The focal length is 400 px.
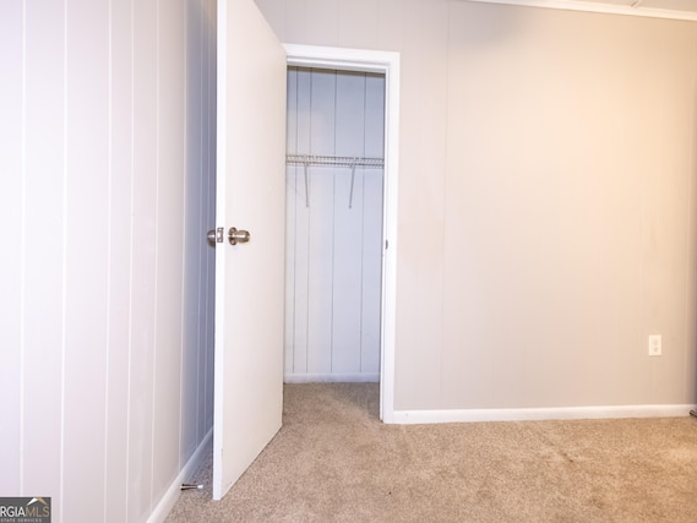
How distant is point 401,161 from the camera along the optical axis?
213cm

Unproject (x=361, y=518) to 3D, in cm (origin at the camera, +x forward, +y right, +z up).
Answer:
(138, 5, -89)

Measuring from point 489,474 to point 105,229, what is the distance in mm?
1652

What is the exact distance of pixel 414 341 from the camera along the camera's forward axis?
2.16m

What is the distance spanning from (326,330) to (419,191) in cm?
128

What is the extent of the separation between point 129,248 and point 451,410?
5.80ft

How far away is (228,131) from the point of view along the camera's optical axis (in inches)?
58.3

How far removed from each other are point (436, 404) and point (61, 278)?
6.00 feet

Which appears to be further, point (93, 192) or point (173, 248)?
point (173, 248)

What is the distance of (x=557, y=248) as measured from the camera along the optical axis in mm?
2189

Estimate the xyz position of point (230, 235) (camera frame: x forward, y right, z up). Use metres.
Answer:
(1.48, -0.43, 0.09)

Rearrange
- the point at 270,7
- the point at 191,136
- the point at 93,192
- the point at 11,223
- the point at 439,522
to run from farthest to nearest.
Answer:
the point at 270,7
the point at 191,136
the point at 439,522
the point at 93,192
the point at 11,223

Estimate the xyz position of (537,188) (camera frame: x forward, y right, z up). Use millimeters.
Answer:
(2174, 1045, 407)

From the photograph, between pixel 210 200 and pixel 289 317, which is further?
pixel 289 317

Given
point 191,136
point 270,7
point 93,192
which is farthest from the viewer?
point 270,7

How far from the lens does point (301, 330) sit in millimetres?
2894

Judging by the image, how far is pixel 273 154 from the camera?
6.25ft

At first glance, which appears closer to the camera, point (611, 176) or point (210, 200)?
point (210, 200)

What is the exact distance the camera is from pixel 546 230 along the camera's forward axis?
2.18 metres

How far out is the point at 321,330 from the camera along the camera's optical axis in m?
2.91

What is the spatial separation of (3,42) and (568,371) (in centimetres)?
259

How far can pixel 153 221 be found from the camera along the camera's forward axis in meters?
1.32

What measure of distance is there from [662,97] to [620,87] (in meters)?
0.26
